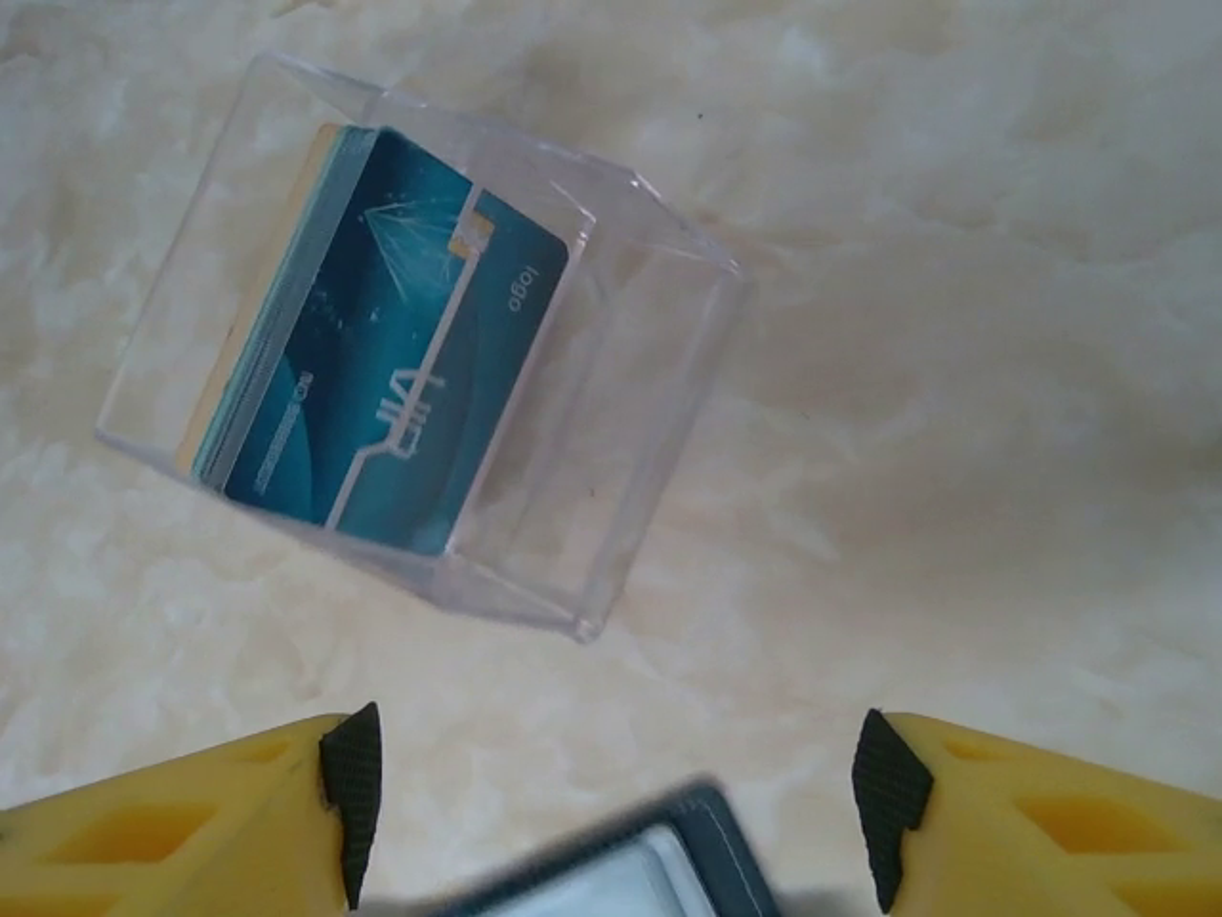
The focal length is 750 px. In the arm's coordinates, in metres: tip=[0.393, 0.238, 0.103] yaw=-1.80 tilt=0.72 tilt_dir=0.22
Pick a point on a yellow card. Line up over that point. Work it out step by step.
Yellow card: pixel (245, 323)
Spot straight below the gripper: (753, 682)
Error right in the image: about -0.094 m
Error up in the image: about 0.079 m
Image right, in the arm's axes = (cos(yaw), sin(yaw)) = (cos(-1.80), sin(-1.80)) = (-0.227, -0.974)
Image up, in the arm's axes = (-sin(yaw), cos(yaw)) = (0.974, -0.227)
Move = error right * image right + error up * image up = -0.094 * (-0.227, -0.974) + 0.079 * (0.974, -0.227) = (0.098, 0.074) m
Target = tip + move = (0.393, 0.238) + (0.098, 0.074) = (0.491, 0.312) m
Distance to move = sqrt(0.098^2 + 0.074^2) = 0.123 m
Lined up before the move (within 0.02 m)? 0.123 >= 0.02, so no
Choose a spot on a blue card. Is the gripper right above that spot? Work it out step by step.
Blue card: pixel (390, 363)
Spot straight below the gripper: (753, 682)
Error right in the image: about -0.069 m
Error up in the image: about 0.071 m
Image right, in the arm's axes = (cos(yaw), sin(yaw)) = (cos(-1.80), sin(-1.80)) = (-0.227, -0.974)
Image up, in the arm's axes = (-sin(yaw), cos(yaw)) = (0.974, -0.227)
Move = error right * image right + error up * image up = -0.069 * (-0.227, -0.974) + 0.071 * (0.974, -0.227) = (0.085, 0.051) m
Target = tip + move = (0.393, 0.238) + (0.085, 0.051) = (0.478, 0.289) m
Distance to move = sqrt(0.085^2 + 0.051^2) = 0.099 m
Lined up (within 0.02 m)? 0.099 >= 0.02, so no
